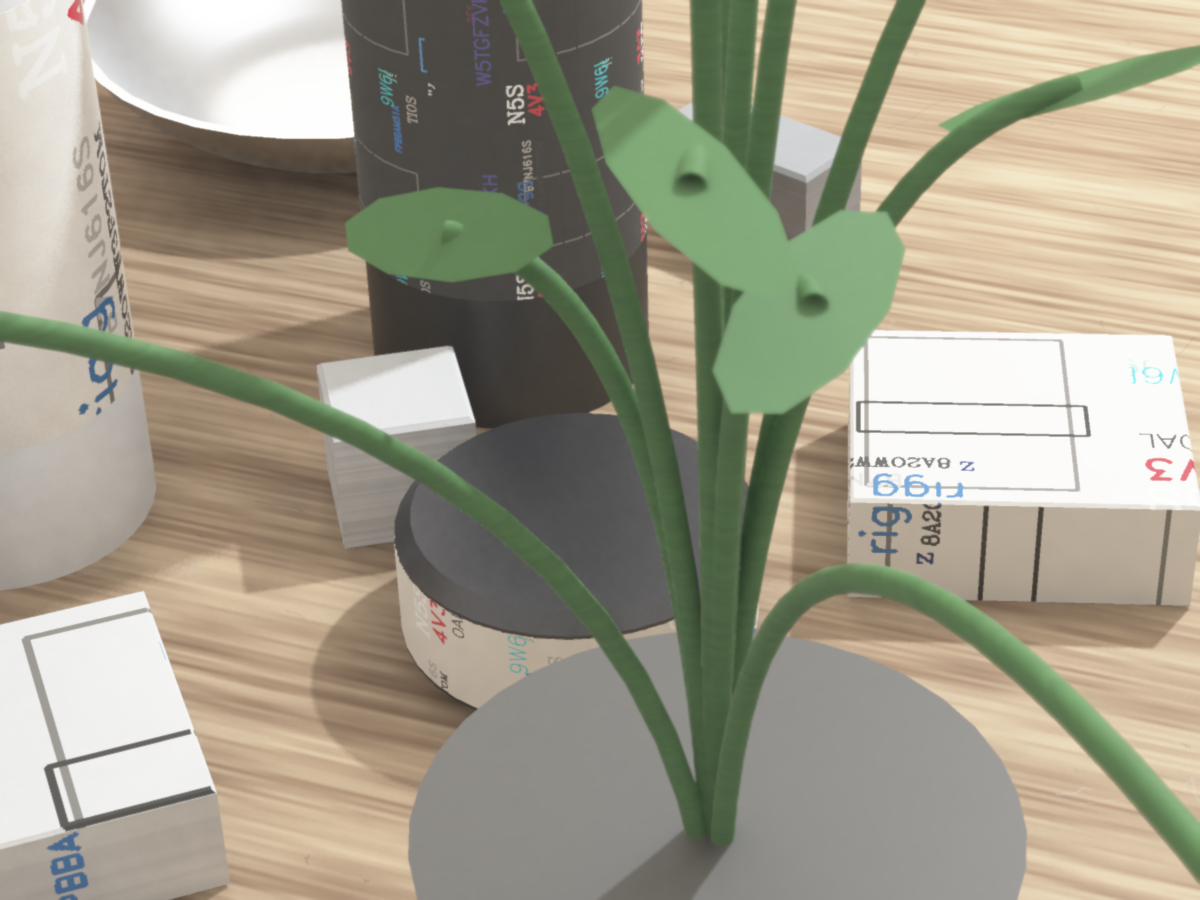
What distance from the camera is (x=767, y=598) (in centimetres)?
65.0

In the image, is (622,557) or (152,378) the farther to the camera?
(152,378)

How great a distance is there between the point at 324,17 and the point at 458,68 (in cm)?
26.0

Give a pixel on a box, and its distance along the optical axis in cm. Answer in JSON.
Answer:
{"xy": [1024, 466], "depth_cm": 64.0}

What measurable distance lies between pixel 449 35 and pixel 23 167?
0.109 m

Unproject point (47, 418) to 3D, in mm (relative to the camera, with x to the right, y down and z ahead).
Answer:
(-131, -7, 639)

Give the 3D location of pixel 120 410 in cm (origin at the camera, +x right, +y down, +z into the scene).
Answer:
(-11.8, -1.0, 66.0)

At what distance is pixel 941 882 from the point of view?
438 millimetres

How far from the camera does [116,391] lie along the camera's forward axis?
656mm

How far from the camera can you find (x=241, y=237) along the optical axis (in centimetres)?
79.7

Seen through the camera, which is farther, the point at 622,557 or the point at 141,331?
the point at 141,331

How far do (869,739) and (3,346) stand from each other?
25.3 cm

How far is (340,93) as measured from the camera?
86.1 cm

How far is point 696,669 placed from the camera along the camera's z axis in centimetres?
42.8

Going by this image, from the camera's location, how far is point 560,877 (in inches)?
17.40

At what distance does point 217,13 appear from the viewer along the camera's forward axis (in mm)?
888

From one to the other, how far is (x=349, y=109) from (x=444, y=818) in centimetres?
43.6

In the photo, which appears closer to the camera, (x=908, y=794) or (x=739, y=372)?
(x=739, y=372)
